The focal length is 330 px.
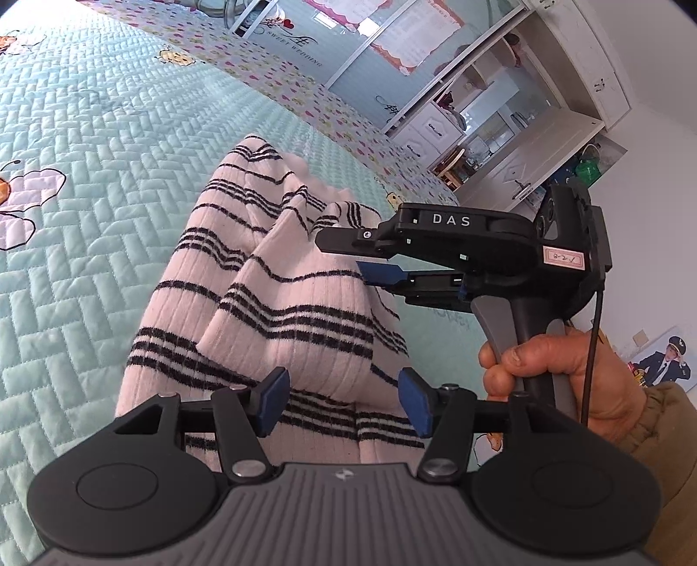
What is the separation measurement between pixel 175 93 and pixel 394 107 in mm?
2062

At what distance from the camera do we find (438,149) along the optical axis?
2216 mm

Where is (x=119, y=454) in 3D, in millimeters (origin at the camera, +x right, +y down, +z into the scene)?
(-54, 38, 57)

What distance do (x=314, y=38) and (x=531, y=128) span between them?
2.321 meters

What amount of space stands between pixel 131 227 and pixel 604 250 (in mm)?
305

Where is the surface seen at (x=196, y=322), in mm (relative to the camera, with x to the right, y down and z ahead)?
(-84, 16, 173)

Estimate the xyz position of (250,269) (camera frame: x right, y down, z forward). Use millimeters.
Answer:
(-60, -16, 205)

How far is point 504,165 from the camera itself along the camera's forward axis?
2.684m

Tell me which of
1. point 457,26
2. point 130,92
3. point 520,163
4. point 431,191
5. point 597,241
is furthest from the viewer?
point 520,163

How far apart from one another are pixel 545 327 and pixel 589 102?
309.2 cm

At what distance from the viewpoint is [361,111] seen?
80.22 inches

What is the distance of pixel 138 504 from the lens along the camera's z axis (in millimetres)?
47

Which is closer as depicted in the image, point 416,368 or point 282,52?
point 416,368

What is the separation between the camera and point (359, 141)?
2.956 feet

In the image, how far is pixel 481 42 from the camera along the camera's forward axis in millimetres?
1613

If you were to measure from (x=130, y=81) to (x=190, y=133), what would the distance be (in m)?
0.146

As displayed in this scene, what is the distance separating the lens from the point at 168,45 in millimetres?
453

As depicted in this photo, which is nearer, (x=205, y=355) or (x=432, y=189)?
(x=205, y=355)

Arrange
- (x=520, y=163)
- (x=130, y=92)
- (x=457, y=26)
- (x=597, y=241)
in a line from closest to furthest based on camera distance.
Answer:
(x=597, y=241) < (x=130, y=92) < (x=457, y=26) < (x=520, y=163)

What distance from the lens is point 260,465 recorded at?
0.199 feet

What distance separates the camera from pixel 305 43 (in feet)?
5.442

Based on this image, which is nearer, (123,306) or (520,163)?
(123,306)

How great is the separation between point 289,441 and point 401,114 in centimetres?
237.4
